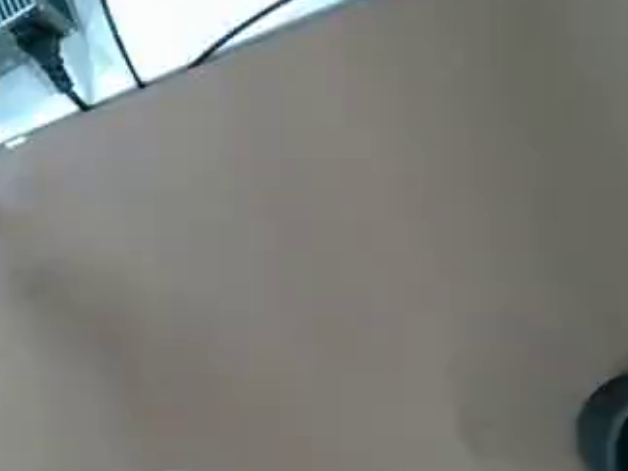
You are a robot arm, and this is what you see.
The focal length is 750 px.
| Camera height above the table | 53 cm |
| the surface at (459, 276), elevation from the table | 0 cm |
